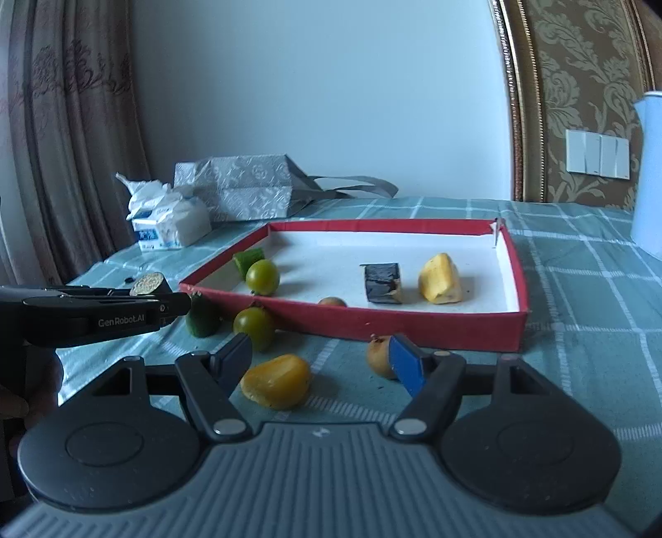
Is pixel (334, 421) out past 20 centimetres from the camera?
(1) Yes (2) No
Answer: (2) No
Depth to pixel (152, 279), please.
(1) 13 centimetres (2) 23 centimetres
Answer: (2) 23 centimetres
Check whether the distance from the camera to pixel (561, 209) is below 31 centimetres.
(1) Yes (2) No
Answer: (2) No
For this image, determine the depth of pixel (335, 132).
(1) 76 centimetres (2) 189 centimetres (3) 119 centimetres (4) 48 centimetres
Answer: (1) 76 centimetres
